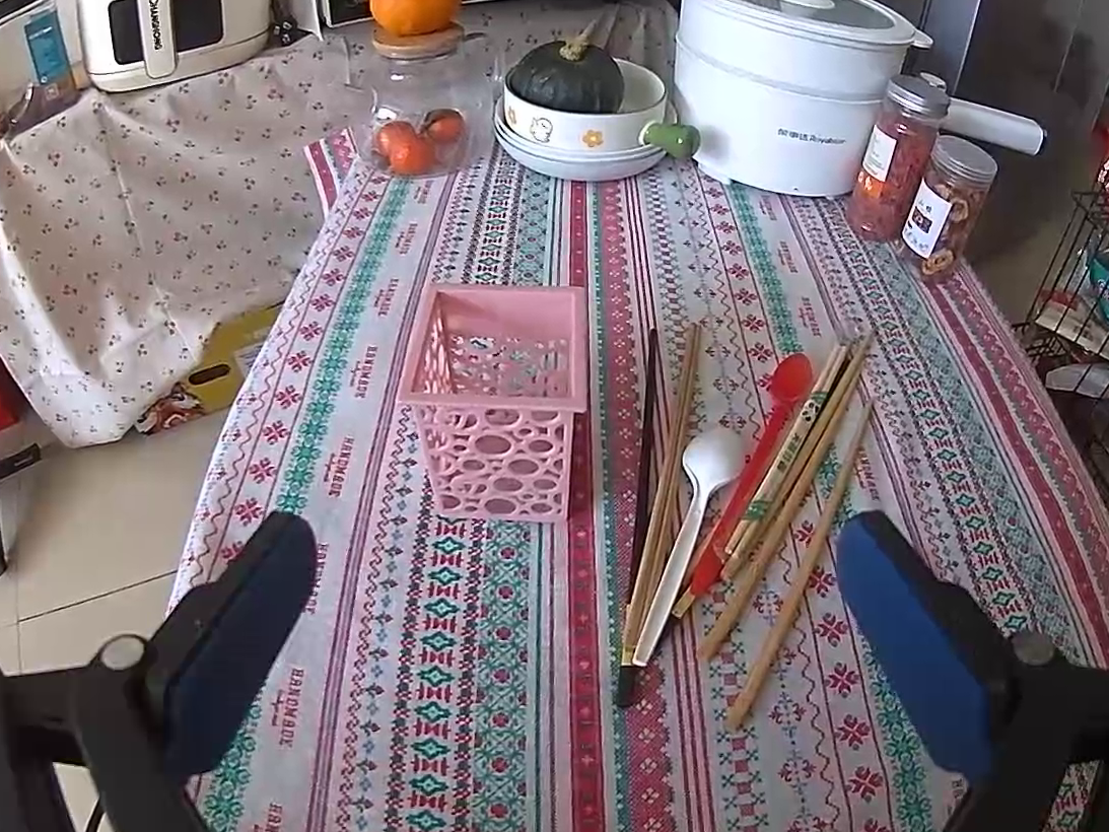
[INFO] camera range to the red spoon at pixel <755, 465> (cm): 33.1
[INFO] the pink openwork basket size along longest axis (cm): 11.5
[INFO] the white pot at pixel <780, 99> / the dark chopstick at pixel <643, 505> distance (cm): 35.1
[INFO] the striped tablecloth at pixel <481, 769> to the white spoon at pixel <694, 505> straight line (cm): 17.1
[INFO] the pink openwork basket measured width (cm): 7.4
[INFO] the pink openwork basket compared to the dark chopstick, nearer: pink openwork basket
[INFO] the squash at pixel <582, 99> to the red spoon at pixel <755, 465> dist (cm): 33.4
